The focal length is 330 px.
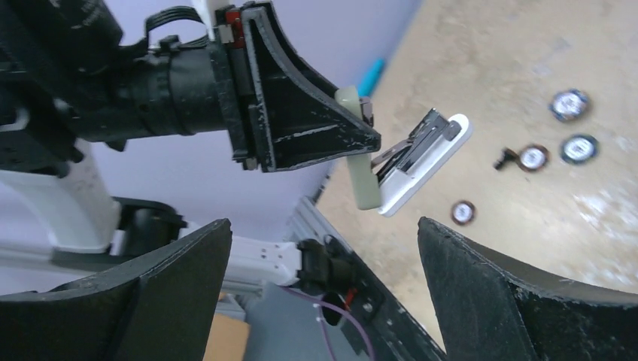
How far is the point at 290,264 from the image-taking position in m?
0.539

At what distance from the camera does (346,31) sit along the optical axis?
2.457ft

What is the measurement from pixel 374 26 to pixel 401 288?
1.949 ft

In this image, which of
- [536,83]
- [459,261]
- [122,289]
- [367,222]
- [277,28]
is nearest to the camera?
[122,289]

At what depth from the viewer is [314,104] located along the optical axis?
21.0 cm

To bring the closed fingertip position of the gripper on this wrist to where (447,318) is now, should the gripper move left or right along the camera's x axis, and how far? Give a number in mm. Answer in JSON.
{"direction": "right", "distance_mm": 44}

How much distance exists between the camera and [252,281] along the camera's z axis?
0.905 metres

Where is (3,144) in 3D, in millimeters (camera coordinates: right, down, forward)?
(-203, -26, 204)

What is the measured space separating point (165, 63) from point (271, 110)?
0.072 meters

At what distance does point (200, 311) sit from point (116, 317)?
1.89 inches

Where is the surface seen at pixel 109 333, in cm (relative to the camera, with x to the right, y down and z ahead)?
(-4.4, 3.0, 6.6)

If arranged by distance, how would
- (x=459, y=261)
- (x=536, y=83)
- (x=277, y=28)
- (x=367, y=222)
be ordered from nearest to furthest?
1. (x=459, y=261)
2. (x=277, y=28)
3. (x=536, y=83)
4. (x=367, y=222)

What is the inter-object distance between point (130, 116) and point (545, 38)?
0.552 meters

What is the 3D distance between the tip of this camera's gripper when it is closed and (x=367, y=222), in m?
0.527

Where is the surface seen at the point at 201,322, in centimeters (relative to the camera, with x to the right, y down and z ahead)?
(-4.3, 4.8, 11.3)

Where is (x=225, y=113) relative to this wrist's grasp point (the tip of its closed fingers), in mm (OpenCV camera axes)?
(-59, -70, 51)

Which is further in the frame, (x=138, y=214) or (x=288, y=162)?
(x=138, y=214)

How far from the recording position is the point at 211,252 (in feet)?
0.407

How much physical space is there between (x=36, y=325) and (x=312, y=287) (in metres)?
0.530

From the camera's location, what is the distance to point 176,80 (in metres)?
0.201

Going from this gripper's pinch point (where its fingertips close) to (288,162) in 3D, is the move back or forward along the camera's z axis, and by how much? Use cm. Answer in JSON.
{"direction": "forward", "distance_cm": 7.9}

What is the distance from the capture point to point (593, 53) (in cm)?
42.0

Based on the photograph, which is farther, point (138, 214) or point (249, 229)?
point (249, 229)

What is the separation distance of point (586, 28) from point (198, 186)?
2.452ft

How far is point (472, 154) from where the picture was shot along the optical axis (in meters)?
0.519

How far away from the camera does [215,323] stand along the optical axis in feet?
2.585

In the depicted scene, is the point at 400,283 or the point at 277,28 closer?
the point at 277,28
